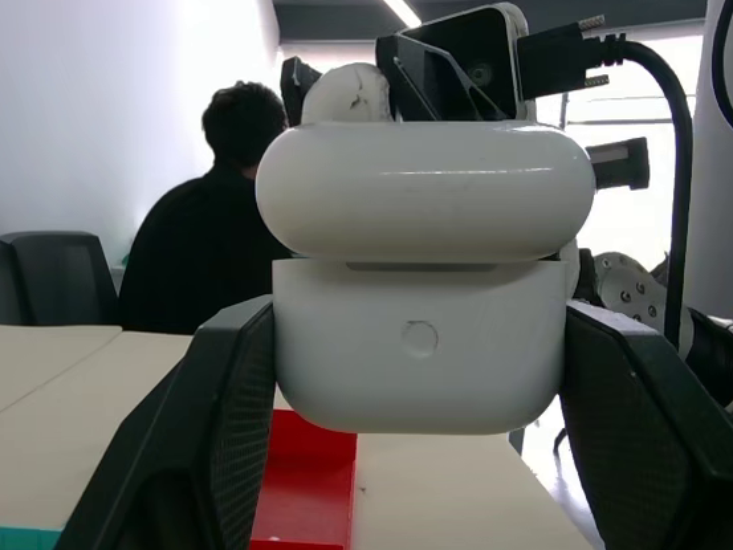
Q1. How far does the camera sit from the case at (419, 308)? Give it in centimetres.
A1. 8.7 cm

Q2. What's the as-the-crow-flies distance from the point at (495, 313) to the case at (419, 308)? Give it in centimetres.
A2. 1.2 cm

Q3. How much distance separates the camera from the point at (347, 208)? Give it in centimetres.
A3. 7.8 cm

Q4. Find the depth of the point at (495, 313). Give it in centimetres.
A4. 8.5 cm

